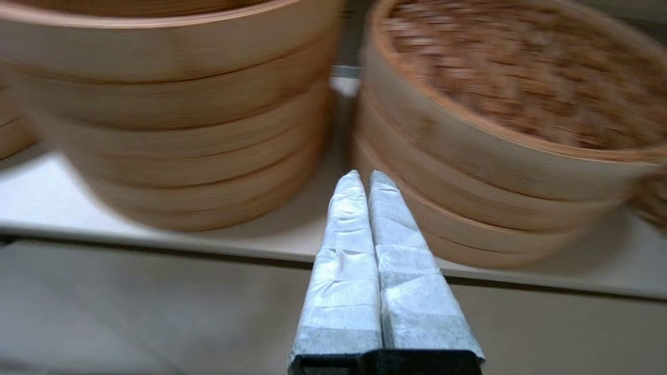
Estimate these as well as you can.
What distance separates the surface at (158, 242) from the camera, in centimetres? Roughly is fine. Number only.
30

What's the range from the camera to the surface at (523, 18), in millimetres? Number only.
324

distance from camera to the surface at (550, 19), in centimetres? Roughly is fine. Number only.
32

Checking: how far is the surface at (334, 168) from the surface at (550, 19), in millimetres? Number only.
253

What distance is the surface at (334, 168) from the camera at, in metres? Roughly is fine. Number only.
0.36

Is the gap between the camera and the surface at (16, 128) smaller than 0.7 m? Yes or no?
Yes.

